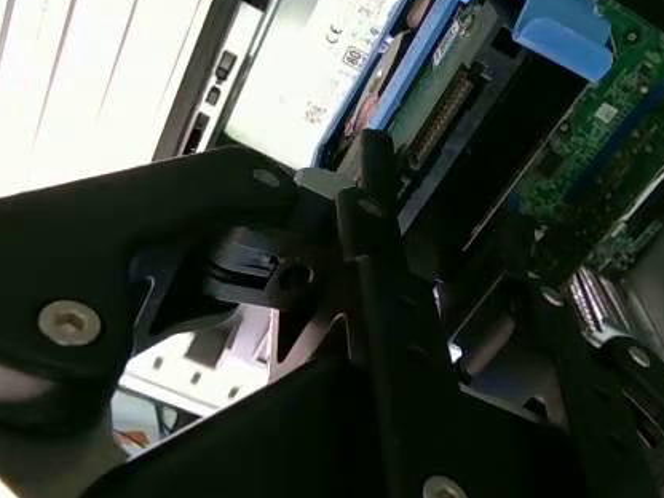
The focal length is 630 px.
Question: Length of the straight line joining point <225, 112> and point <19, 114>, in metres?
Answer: About 0.271 m.

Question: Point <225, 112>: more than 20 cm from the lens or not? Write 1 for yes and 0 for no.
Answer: 1

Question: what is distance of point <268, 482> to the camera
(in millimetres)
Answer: About 68 mm.

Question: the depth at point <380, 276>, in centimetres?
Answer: About 9.4 cm.

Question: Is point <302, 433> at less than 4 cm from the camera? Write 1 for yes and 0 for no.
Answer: 0

